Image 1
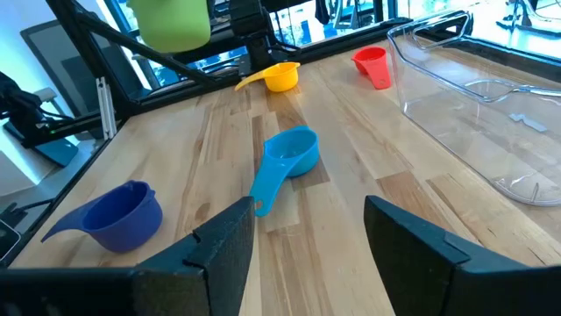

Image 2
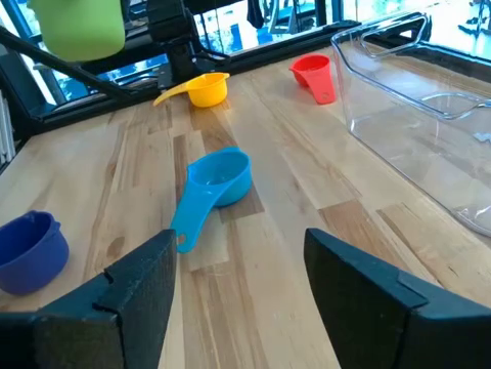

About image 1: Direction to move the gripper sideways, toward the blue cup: left.
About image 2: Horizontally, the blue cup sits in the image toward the left.
